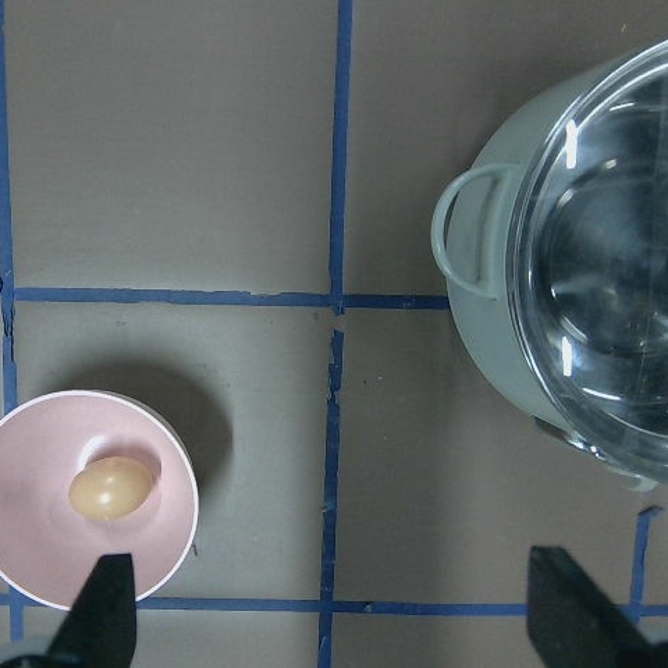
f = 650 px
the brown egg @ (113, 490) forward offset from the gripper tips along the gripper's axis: 27.7cm
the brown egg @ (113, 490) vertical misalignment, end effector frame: down 8.1cm
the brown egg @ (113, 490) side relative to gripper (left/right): left
